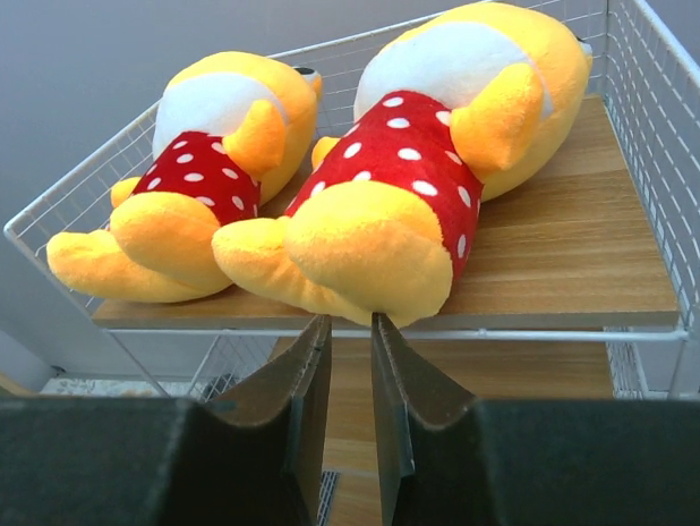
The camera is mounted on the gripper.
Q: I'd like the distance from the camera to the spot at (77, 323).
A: About 77.3cm.
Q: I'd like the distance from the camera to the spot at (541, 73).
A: About 17.1cm.
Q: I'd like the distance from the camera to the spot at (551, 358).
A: About 33.1cm.
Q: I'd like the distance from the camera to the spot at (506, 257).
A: About 19.7cm.
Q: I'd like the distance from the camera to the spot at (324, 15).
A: About 35.9cm.
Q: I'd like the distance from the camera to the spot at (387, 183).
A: About 14.8cm.
